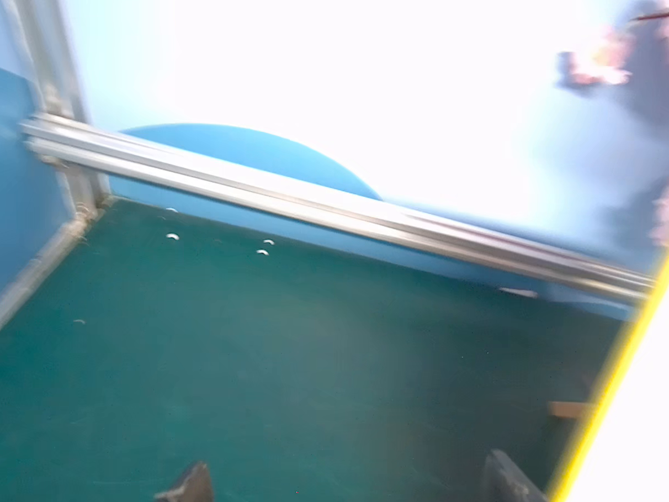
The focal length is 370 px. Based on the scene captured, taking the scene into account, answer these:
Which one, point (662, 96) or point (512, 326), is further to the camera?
point (512, 326)

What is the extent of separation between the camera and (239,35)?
0.352m

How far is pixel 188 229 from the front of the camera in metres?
0.445

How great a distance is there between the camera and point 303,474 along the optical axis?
297mm

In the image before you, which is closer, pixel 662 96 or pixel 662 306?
pixel 662 306

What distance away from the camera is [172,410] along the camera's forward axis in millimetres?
309

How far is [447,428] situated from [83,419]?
0.305 metres

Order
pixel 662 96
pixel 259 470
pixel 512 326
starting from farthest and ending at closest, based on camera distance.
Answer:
pixel 512 326 > pixel 662 96 > pixel 259 470

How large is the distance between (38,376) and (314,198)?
0.911 ft

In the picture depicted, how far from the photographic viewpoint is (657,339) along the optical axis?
0.136 meters

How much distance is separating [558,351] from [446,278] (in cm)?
15.1

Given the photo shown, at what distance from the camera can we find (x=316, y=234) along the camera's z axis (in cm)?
47.2

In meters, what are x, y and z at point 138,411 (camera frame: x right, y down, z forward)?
(-0.156, 0.119, 0.304)

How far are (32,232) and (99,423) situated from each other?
0.226 metres

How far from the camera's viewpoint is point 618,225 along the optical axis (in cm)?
43.1

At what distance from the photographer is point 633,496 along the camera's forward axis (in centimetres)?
15.3

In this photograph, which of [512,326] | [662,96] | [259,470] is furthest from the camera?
[512,326]

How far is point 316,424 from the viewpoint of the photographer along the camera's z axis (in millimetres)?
324

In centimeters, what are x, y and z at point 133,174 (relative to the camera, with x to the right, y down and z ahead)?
(-21.0, -7.6, 39.5)

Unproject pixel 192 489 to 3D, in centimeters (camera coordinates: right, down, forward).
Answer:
(-3.1, 4.9, 8.4)

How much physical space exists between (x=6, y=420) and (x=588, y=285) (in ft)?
1.854

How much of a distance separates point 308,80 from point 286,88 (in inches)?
0.96
